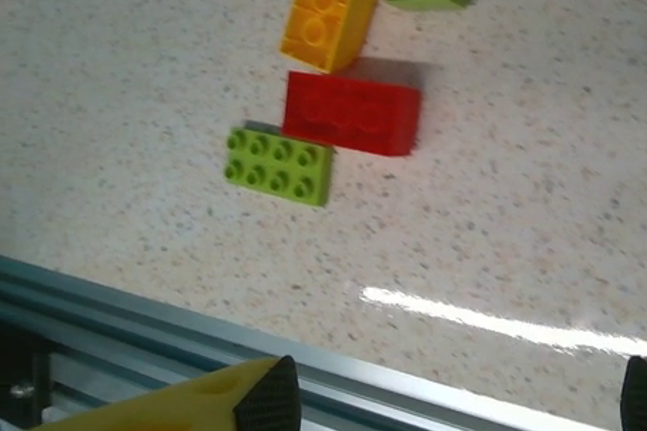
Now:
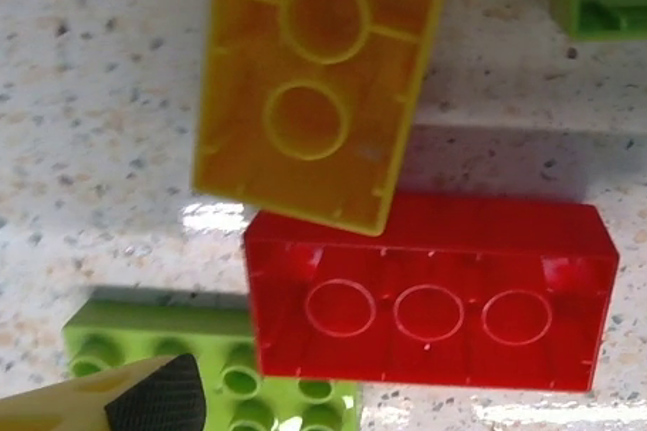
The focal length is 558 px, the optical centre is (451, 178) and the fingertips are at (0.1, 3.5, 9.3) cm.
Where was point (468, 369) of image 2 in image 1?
[354, 141]
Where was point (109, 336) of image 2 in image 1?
[243, 132]
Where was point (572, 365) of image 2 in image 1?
[387, 142]
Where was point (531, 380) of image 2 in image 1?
[375, 149]
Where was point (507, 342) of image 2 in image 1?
[366, 130]
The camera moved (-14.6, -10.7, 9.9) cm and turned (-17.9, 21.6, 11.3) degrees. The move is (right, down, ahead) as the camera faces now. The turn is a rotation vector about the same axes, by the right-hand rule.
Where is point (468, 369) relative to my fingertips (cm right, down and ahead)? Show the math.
In image 1: (354, 141)
Lens distortion: small
Without the rotation = (354, 141) rotated by (17.9, -21.6, -11.3) degrees = (64, -17)
Parallax in x = 64 - 468 = -404 px
Pixels from centre = 64 - 451 = -387 px
Depth = (focal length · move right - pixels from centre · move ahead) / parallax = (558 · (-14.6) - (-387) · 9.9) / (-404) = (-8146.8 - (-3831.3)) / (-404) = -4315.5 / (-404) = 10.7 cm
Right of the camera = (x - centre x) · depth / focal length = (468 - 451) · 10.7 / 558 = 0.3 cm
Down from the camera = (y - centre y) · depth / focal length = (369 - 178) · 10.7 / 558 = 3.7 cm
Offset = (right, down, depth) - fingertips = (0.3, 3.7, 10.7) - (0.1, 3.5, 9.3) = (0.2, 0.2, 1.4) cm
If I closed now, would that point be between the fingertips? maybe
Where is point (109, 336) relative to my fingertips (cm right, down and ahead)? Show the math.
In image 1: (243, 132)
Lens distortion: small
Without the rotation = (243, 132) rotated by (17.9, -21.6, -11.3) degrees = (-113, -10)
Parallax in y = -10 - 336 = -346 px
Pixels from centre = -10 - 178 = -188 px
Depth = (focal length · move down - pixels from centre · move ahead) / parallax = (558 · (-10.7) - (-188) · 9.9) / (-346) = (-5970.6 - (-1861.2)) / (-346) = -4109.4 / (-346) = 11.9 cm
Right of the camera = (x - centre x) · depth / focal length = (109 - 451) · 11.9 / 558 = -7.3 cm
Down from the camera = (y - centre y) · depth / focal length = (336 - 178) · 11.9 / 558 = 3.4 cm
Offset = (right, down, depth) - fingertips = (-7.3, 3.4, 11.9) - (0.1, 3.5, 9.3) = (-7.4, -0.1, 2.6) cm
If I closed now, would that point be between the fingertips? no
